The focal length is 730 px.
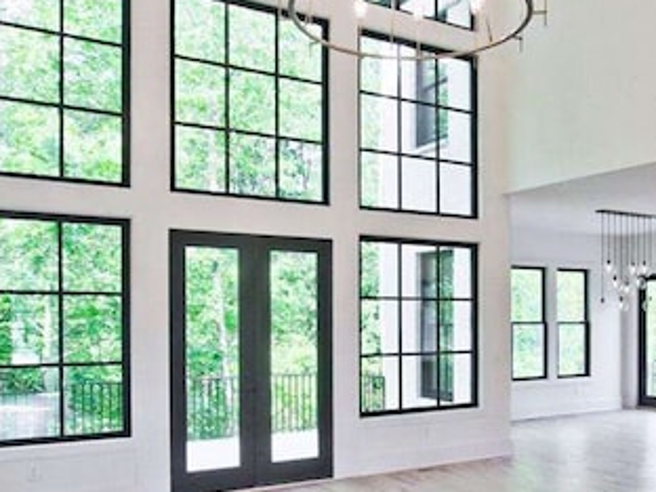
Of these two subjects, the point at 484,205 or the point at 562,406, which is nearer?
the point at 484,205

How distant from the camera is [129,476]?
5.96m

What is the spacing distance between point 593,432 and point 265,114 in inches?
229

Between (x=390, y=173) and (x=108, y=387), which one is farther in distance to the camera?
(x=390, y=173)

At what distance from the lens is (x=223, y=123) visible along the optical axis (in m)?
6.62

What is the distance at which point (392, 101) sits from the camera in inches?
293

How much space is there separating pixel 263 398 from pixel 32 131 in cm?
282

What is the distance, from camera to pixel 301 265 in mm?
6823

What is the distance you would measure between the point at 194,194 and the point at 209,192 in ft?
0.47

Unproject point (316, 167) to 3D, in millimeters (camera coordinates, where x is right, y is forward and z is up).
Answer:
(-90, 6994, 734)

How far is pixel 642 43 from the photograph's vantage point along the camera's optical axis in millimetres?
6110

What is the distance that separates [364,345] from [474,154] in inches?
94.1

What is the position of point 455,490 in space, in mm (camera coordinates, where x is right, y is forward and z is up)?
(1099, 6135, -2117)

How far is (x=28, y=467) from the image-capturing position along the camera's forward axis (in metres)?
5.67

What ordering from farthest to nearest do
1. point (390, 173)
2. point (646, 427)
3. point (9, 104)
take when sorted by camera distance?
point (646, 427) > point (390, 173) > point (9, 104)

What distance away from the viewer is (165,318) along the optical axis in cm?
615

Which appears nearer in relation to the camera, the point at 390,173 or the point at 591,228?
the point at 390,173

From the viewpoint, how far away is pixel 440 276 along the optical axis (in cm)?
755

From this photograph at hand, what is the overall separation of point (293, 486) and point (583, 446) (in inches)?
142

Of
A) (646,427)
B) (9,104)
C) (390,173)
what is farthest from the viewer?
(646,427)

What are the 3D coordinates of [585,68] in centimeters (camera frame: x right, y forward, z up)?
(243, 674, 167)

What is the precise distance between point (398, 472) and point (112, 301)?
308 cm

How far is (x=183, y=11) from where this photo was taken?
6575 mm
